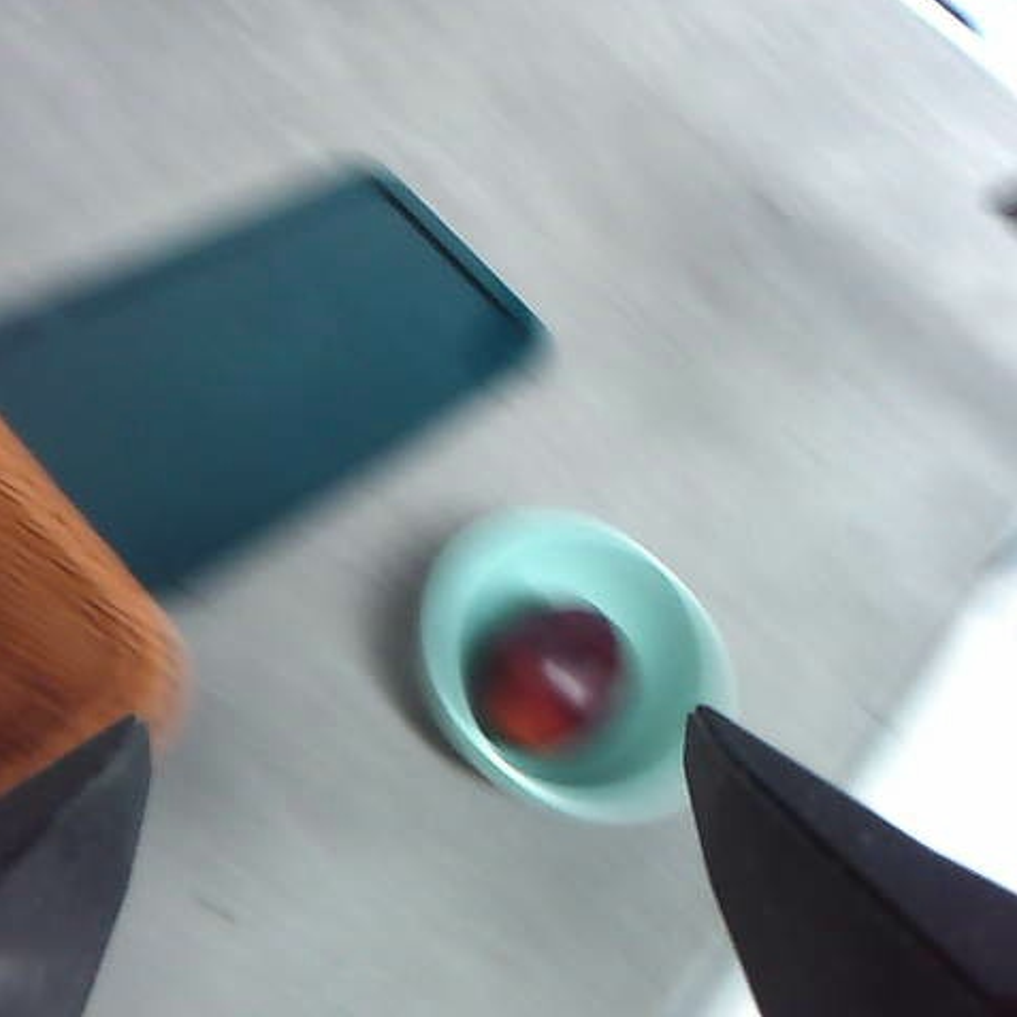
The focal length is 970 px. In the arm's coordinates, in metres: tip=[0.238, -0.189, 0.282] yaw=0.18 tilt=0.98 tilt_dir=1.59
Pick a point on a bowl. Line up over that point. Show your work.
Bowl: pixel (525, 559)
Spot straight below the gripper: (253, 1012)
Gap right in the picture ≈ 0.098 m
Gap up in the picture ≈ 0.171 m
Picture right, in the arm's axes = (cos(yaw), sin(yaw)) = (cos(0.18), sin(0.18)) = (0.984, 0.179)
Picture up, in the arm's axes = (-sin(yaw), cos(yaw)) = (-0.179, 0.984)
Move = gap right × picture right + gap up × picture up = 0.098 × (0.984, 0.179) + 0.171 × (-0.179, 0.984) = (0.066, 0.186) m
New position = tip + move = (0.238, -0.189) + (0.066, 0.186) = (0.304, -0.003) m
Distance to move = √(0.066² + 0.186²) = 0.197 m
Lined up before moving (within 0.02 m)? 0.197 ≥ 0.02, so no
